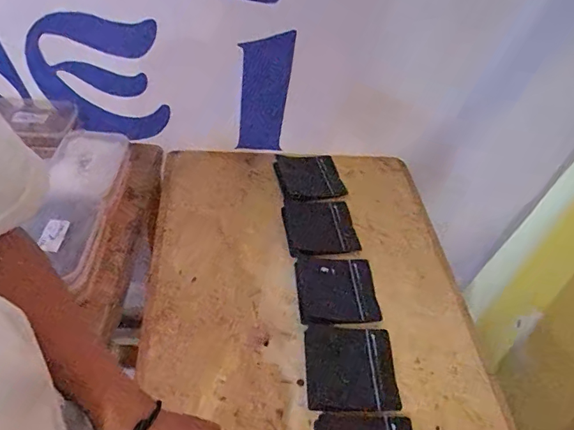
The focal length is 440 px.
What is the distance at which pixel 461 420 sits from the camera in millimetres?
672

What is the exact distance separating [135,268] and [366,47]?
82.0 cm

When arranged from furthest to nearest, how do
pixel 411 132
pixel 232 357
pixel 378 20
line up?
1. pixel 411 132
2. pixel 378 20
3. pixel 232 357

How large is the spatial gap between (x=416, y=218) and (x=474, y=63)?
409 millimetres

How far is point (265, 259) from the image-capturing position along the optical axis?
0.839 metres

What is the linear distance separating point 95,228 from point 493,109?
41.97 inches

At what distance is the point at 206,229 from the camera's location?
0.881m

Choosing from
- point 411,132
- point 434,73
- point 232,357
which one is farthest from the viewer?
point 411,132

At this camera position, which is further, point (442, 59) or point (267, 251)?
point (442, 59)

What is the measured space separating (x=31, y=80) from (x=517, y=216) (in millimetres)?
1475

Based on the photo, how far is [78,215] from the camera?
716mm

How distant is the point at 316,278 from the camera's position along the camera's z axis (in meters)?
0.823

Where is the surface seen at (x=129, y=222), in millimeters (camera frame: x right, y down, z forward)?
(-314, 16, 863)

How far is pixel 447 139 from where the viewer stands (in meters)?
1.409

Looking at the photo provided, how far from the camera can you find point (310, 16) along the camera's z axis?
1.115 metres

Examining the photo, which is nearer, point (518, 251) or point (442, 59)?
point (442, 59)

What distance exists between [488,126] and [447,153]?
0.634ft

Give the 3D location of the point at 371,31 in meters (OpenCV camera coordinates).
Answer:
(0.202, -0.440, 1.053)

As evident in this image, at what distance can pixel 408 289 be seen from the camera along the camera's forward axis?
837mm

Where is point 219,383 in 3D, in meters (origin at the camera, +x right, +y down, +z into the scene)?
(-0.103, 0.257, 0.664)

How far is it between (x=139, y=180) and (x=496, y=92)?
906 millimetres

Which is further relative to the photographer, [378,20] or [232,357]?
[378,20]

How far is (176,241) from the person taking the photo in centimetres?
85.0
